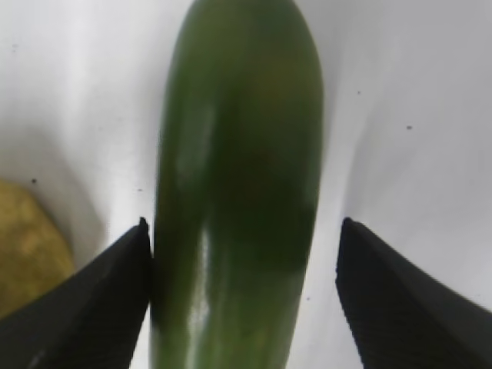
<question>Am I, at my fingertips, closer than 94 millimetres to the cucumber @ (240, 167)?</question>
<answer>yes</answer>
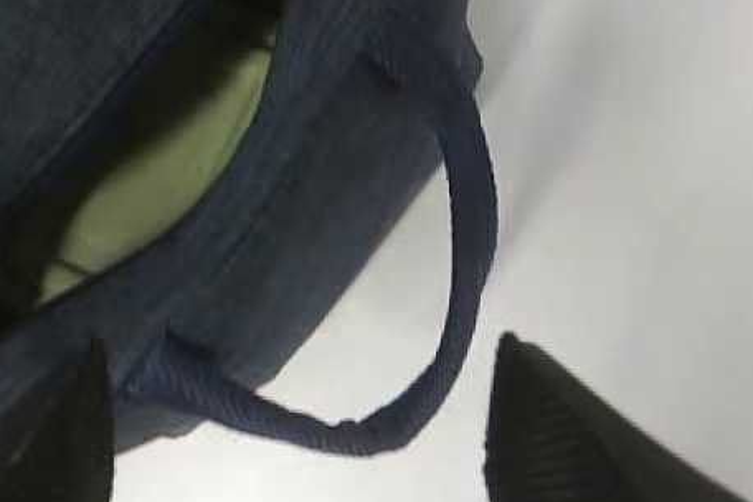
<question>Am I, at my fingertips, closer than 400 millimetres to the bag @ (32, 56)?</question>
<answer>yes</answer>
